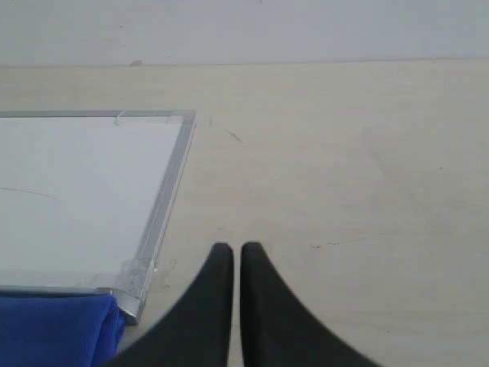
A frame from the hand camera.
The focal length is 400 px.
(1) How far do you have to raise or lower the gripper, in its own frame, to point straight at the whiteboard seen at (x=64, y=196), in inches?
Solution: down: 4 in
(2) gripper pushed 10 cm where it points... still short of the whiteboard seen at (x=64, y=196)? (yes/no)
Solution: yes
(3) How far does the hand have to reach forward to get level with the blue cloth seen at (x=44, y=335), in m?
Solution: roughly 0.09 m
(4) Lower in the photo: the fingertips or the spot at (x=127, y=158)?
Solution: the fingertips
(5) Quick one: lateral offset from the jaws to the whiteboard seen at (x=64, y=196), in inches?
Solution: left: 7 in
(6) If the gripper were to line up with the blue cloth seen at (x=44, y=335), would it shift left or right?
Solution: left
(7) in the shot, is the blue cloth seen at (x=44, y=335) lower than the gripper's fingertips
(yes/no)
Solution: yes
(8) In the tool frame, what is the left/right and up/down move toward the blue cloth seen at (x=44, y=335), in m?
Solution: left: 0.12 m, down: 0.11 m
